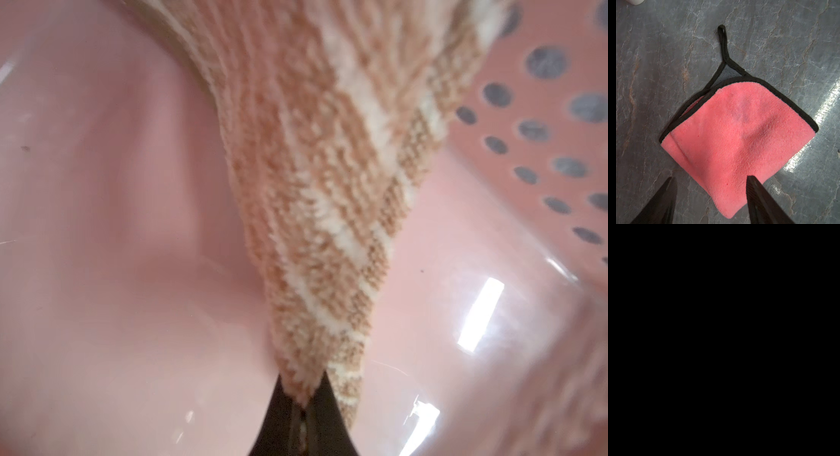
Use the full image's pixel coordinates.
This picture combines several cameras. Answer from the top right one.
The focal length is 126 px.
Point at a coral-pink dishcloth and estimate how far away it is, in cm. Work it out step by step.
Pixel: (737, 139)
Edges: (695, 180), (779, 99)
Size in pixels = √((779 - 695)² + (180 - 99)²) = 117 px
Actual size ≈ 16.2 cm
Distance from the camera = focal length · actual size / size in pixels = 126 · 16.2 / 117 = 17.4 cm
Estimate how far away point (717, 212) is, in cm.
19.6
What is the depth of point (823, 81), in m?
0.171
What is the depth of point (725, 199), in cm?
16.4
